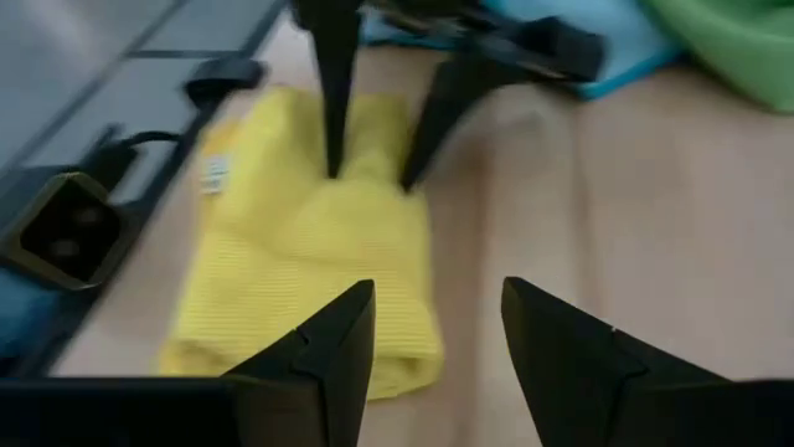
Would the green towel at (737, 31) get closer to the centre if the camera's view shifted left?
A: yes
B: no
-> B: no
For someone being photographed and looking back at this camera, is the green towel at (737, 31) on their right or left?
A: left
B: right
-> A: left
